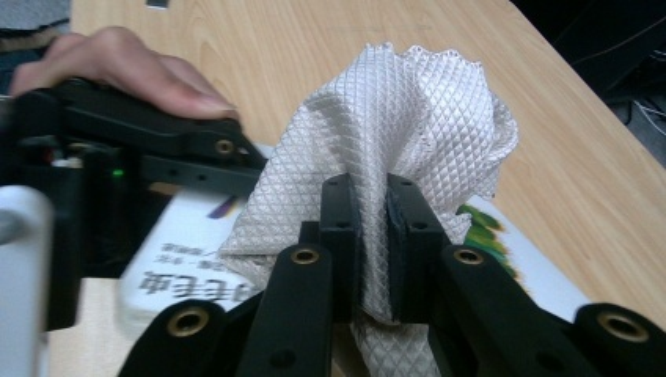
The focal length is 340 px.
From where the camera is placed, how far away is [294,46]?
14.79 inches

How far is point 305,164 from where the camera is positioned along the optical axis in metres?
0.102

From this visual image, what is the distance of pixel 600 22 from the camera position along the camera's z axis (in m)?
1.158

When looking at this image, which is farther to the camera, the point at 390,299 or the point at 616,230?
the point at 616,230

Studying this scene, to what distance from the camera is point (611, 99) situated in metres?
1.391

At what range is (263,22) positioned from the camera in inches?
15.20

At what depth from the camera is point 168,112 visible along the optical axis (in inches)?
4.81

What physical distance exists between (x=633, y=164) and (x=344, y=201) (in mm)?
459

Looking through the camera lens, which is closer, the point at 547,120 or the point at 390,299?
the point at 390,299

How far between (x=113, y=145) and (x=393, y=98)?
0.307 feet

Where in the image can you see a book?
(195, 266)

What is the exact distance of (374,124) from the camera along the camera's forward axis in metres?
0.097

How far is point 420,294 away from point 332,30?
1.281 ft

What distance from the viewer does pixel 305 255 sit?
0.235ft

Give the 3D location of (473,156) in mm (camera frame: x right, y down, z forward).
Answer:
(49, -11, 118)

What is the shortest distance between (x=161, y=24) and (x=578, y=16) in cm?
141.9

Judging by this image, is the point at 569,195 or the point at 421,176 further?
the point at 569,195

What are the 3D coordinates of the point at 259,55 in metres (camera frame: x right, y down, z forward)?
(-0.076, -0.138, 0.356)
